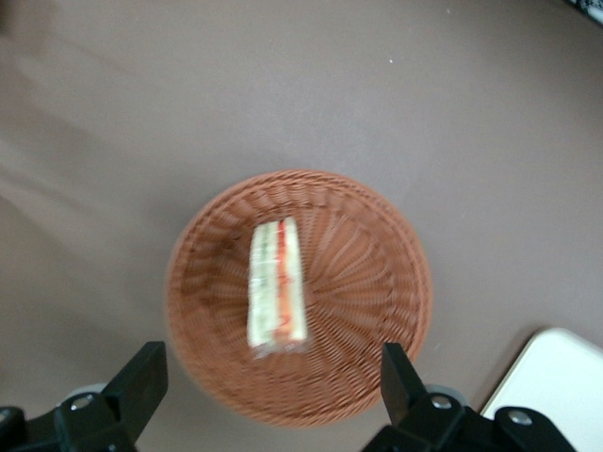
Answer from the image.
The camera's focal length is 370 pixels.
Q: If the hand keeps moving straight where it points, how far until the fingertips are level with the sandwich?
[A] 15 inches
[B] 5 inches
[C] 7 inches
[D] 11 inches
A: C
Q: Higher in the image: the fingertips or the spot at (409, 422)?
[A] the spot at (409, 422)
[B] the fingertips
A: B
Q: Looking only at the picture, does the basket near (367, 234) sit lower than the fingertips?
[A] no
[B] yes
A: A
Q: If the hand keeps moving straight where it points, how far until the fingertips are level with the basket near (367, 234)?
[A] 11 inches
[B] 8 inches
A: A
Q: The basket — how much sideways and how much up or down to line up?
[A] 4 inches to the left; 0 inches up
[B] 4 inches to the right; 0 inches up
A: B
